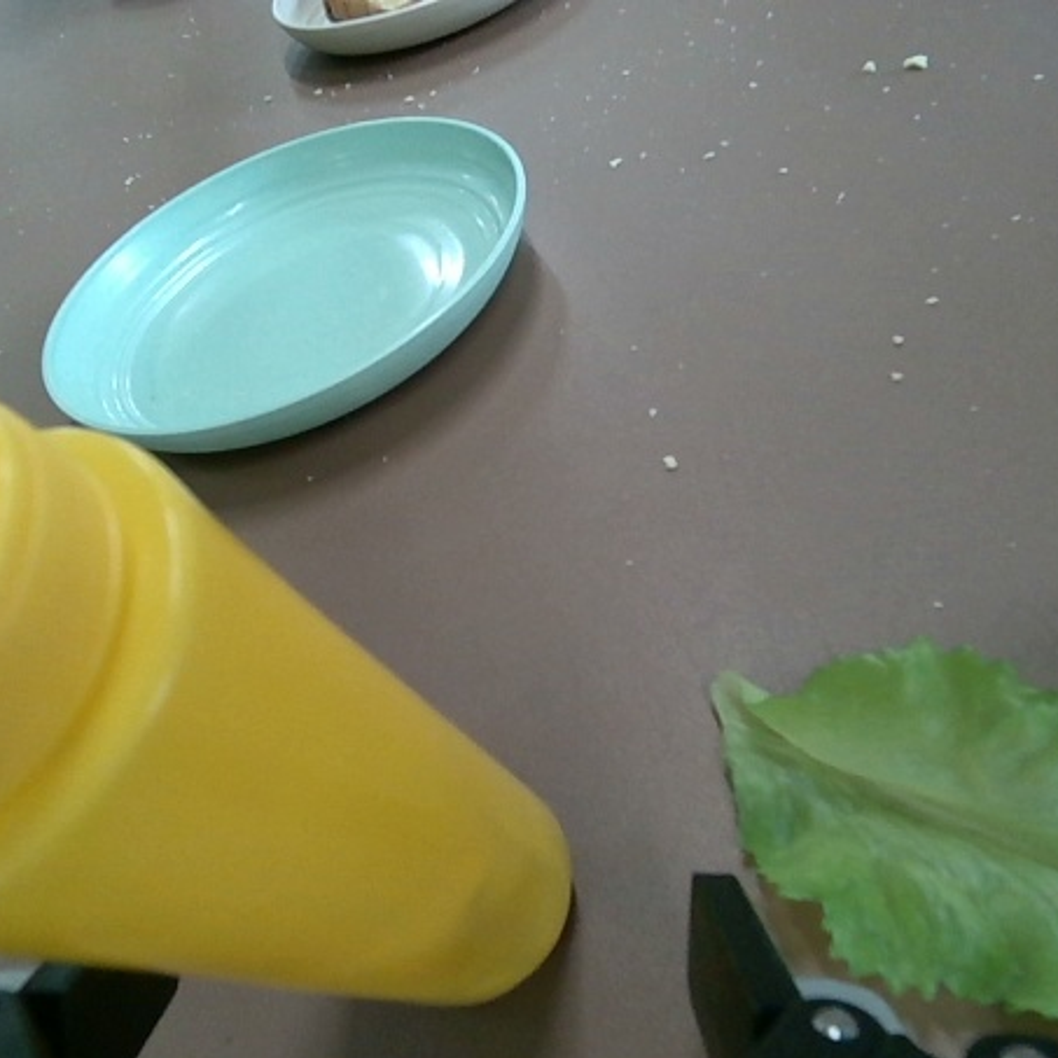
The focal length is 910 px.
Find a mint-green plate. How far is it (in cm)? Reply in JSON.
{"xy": [297, 283], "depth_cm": 37.6}
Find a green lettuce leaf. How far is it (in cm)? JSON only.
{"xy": [1012, 839], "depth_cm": 16.3}
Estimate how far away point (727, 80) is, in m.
0.393
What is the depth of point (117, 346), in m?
0.370
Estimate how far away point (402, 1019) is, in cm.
18.2
